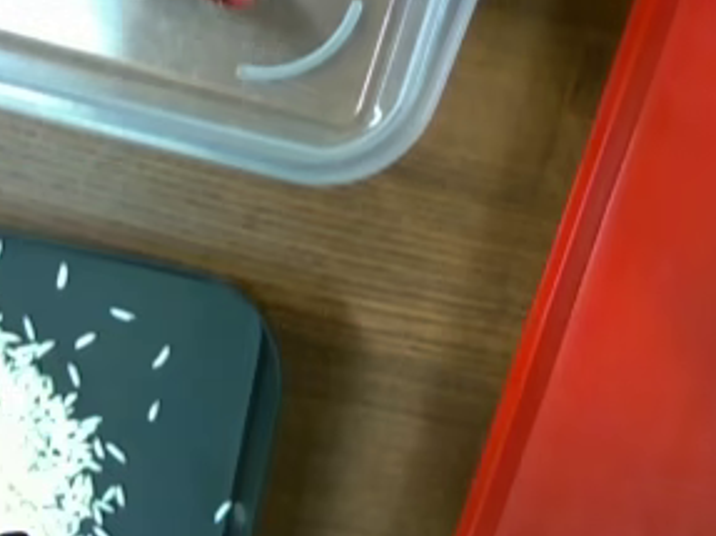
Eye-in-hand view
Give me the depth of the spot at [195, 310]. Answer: 9.1in
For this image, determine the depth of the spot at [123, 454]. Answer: 9.3in
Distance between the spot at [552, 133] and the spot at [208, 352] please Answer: 4.5in
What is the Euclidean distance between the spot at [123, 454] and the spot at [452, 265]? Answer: 4.3in
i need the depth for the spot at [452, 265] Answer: 9.2in
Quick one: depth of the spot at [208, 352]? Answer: 9.2in
